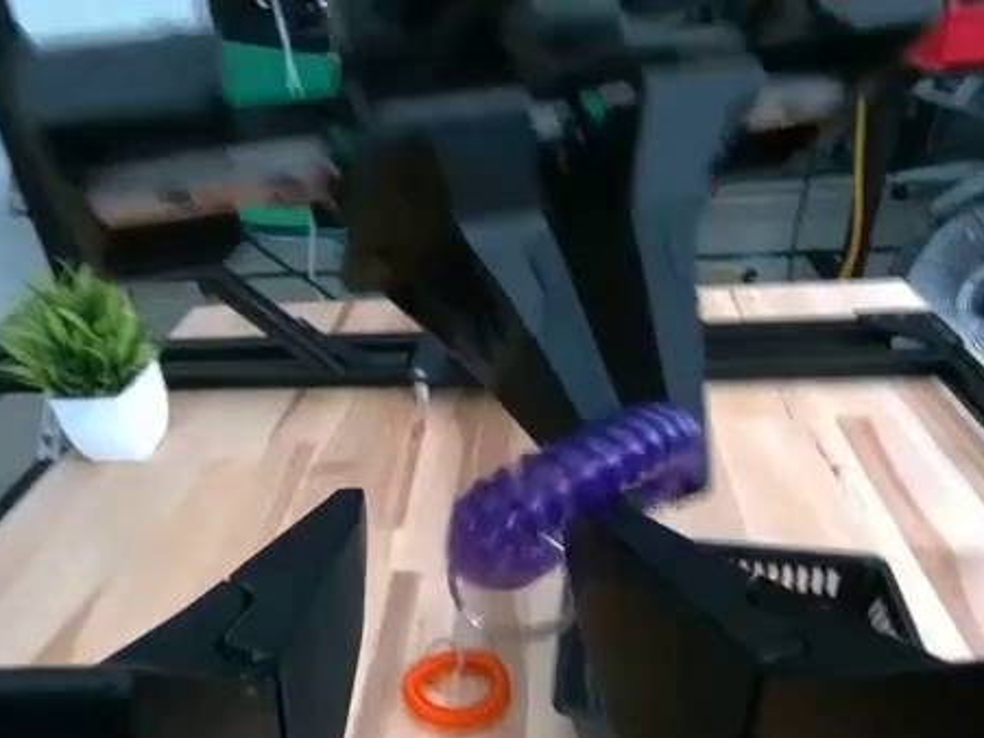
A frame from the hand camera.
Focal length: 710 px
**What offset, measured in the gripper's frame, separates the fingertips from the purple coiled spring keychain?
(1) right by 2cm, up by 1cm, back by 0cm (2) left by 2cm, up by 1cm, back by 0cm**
1

